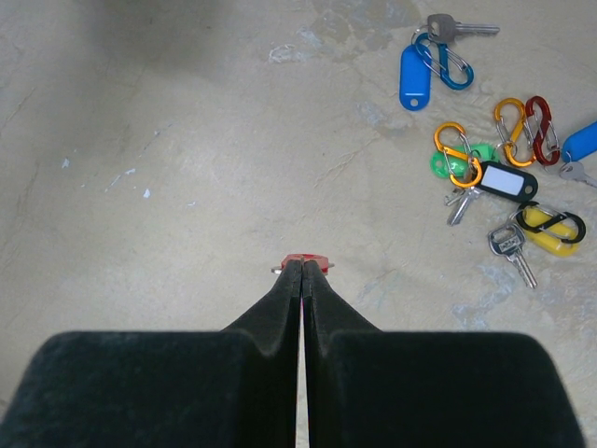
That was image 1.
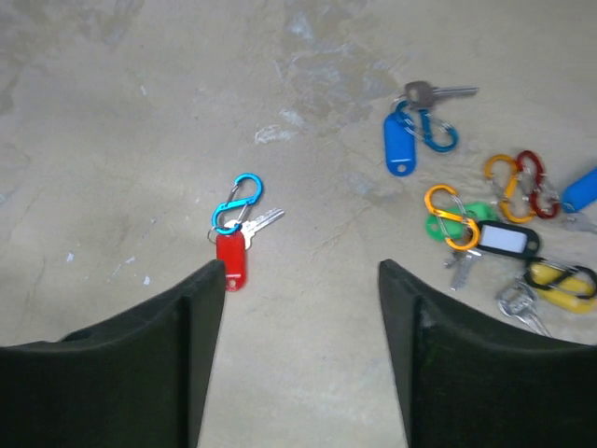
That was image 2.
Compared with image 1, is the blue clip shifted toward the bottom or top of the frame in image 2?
bottom
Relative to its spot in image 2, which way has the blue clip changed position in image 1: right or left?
right
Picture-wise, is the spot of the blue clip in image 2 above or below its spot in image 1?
below
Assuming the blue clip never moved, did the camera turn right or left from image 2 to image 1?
left
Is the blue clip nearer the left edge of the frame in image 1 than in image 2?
no
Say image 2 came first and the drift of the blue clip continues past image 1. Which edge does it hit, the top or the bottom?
the top
